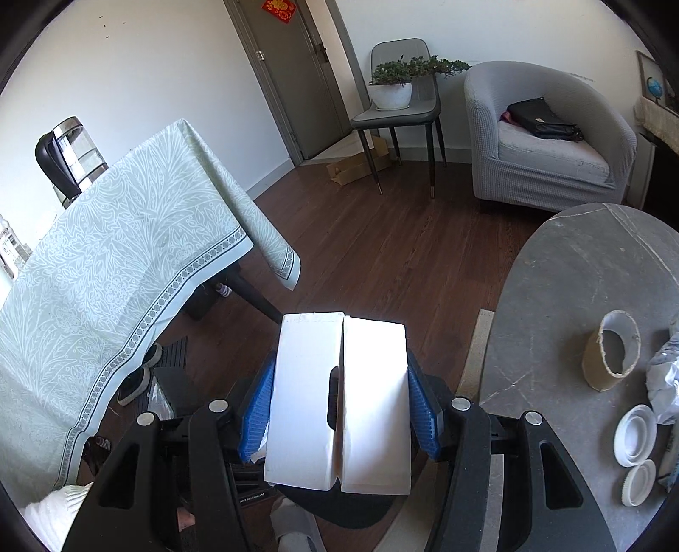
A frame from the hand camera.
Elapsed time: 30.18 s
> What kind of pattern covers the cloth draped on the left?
It has a pale leafy pattern with a decorative border along its edge.
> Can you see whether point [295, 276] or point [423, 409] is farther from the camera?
point [295, 276]
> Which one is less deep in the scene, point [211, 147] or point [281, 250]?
point [281, 250]
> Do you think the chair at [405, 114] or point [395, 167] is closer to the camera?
the chair at [405, 114]
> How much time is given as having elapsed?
30.18 s
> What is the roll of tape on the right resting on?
It is resting on a grey, marble-look tabletop with a rounded edge.
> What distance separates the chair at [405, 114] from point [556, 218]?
1021 millimeters
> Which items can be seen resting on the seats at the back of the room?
A potted plant and a black bag-like item are resting on the seats.
